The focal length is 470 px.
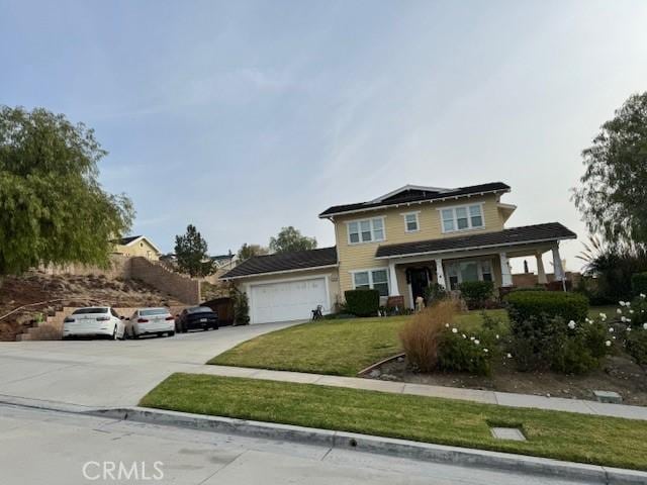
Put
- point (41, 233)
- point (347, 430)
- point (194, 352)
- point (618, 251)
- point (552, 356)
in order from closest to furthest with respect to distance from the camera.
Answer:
1. point (347, 430)
2. point (552, 356)
3. point (194, 352)
4. point (41, 233)
5. point (618, 251)

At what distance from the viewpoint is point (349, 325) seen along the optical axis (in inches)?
700

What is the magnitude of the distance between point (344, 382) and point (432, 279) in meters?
18.2

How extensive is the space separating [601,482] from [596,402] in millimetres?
3857

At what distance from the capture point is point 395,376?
989cm

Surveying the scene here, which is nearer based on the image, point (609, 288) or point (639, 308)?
point (639, 308)

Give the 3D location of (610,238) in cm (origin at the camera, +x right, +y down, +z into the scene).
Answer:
(1403, -17, 2320)

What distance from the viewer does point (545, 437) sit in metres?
6.18

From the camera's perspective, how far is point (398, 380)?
9664 mm

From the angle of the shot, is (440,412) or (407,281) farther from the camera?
(407,281)

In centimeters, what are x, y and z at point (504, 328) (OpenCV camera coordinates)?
(437, 208, 1143)

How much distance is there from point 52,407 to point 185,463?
3.80 meters

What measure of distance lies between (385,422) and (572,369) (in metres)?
5.24

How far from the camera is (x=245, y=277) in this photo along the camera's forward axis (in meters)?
28.1

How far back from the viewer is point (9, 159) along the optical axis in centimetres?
1861

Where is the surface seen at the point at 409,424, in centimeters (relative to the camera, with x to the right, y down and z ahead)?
(118, 249, 646)

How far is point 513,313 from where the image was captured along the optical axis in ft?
34.6

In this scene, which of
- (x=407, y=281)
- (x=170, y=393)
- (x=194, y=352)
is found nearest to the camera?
(x=170, y=393)

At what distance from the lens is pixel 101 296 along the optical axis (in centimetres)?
2761

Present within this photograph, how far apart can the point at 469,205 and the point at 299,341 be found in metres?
15.3

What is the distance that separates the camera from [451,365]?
32.4ft

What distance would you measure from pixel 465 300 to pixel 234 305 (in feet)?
46.0

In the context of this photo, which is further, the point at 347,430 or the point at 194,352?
the point at 194,352
